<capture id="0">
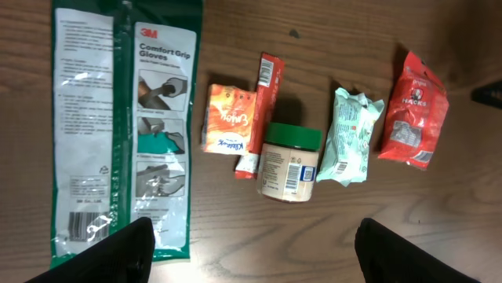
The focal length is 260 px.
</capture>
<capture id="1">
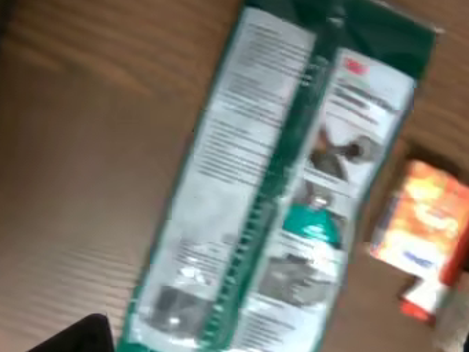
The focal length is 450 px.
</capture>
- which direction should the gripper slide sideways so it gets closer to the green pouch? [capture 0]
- Left.
